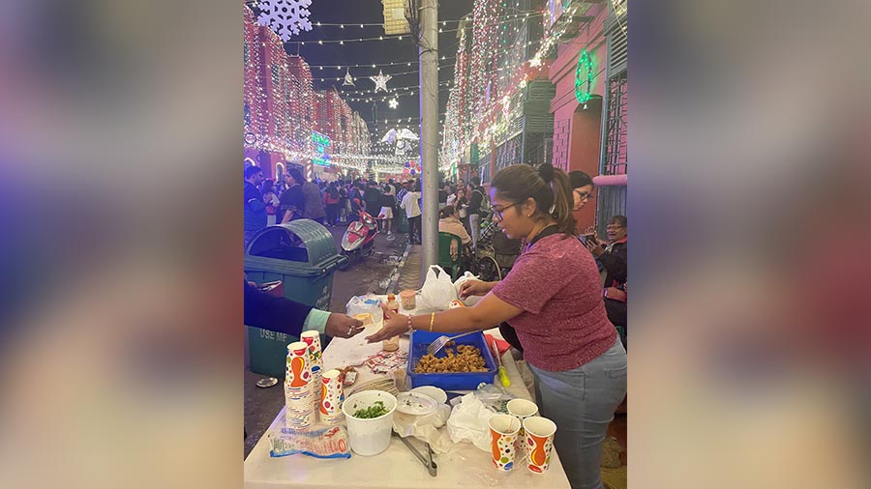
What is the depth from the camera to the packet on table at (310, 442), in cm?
118.6
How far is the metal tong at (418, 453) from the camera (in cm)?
114.6
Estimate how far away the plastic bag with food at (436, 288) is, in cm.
220.3
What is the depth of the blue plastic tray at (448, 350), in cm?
157.1
